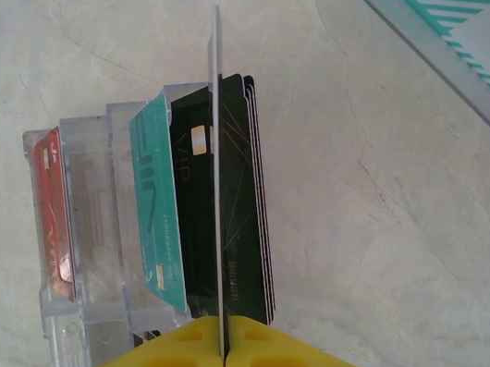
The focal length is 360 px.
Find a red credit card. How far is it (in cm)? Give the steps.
Pixel: (47, 151)
Edges: (45, 135), (61, 294)
Apparent span = sqrt((61 - 45)^2 + (294 - 135)^2) = 160 px
True span ≈ 8.4 cm
Distance = focal length * true span / apparent span = 360 * 8.4 / 160 = 18.9 cm
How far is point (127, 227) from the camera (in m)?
0.19
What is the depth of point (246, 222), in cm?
12.8
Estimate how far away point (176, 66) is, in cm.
23.5
